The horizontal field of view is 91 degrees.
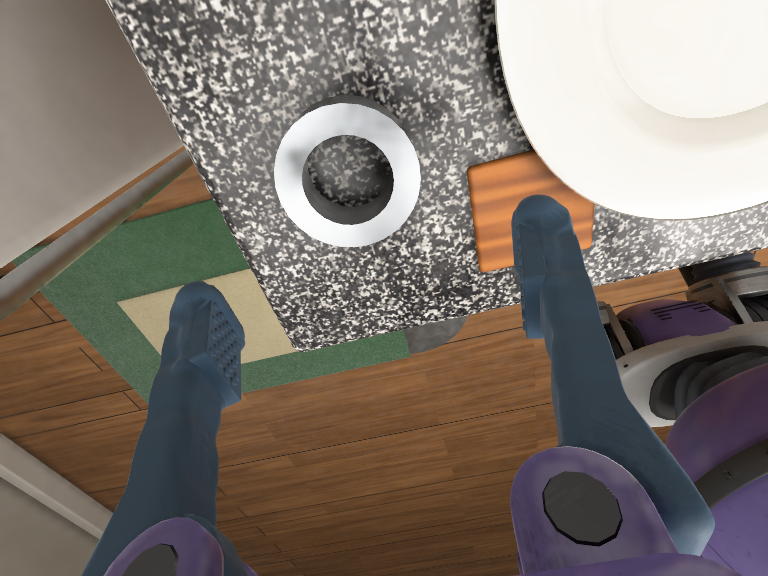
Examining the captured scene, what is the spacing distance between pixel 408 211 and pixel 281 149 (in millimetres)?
73

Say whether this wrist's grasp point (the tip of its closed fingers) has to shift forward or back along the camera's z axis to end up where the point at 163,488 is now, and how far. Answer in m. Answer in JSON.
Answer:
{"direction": "back", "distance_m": 0.063}

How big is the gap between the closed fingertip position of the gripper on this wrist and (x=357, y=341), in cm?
136.7

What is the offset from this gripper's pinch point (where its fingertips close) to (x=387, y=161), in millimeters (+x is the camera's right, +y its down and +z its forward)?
(8, -68, 83)

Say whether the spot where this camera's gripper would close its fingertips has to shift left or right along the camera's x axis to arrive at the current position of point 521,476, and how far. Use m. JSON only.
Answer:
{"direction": "right", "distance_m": 0.026}

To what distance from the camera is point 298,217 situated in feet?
0.682

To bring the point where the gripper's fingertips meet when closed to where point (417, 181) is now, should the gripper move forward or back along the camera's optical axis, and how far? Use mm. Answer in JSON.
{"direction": "forward", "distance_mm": 64}

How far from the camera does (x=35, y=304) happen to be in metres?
1.330

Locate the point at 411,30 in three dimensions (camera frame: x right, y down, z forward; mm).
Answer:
(13, -125, 184)

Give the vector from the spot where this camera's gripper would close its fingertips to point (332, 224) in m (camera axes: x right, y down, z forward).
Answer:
(-0.023, -0.030, 0.076)

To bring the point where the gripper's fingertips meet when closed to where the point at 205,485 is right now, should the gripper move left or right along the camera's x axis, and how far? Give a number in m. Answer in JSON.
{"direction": "left", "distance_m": 0.033}

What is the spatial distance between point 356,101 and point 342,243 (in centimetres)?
7.4

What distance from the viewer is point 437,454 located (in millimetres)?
1977

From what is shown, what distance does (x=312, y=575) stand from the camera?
2786 millimetres

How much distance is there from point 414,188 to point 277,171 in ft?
0.234

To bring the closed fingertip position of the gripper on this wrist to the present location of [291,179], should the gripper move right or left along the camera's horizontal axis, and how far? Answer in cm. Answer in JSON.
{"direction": "left", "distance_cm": 4.2}

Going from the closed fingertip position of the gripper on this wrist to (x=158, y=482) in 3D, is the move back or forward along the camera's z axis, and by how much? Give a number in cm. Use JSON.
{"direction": "back", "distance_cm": 6.2}

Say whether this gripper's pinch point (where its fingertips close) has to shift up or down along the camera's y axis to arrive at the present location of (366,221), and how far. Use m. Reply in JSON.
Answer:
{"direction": "up", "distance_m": 0.032}

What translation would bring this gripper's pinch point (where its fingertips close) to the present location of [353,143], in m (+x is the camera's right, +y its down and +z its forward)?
(-0.011, -0.075, 0.077)

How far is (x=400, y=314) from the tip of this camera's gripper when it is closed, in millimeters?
151
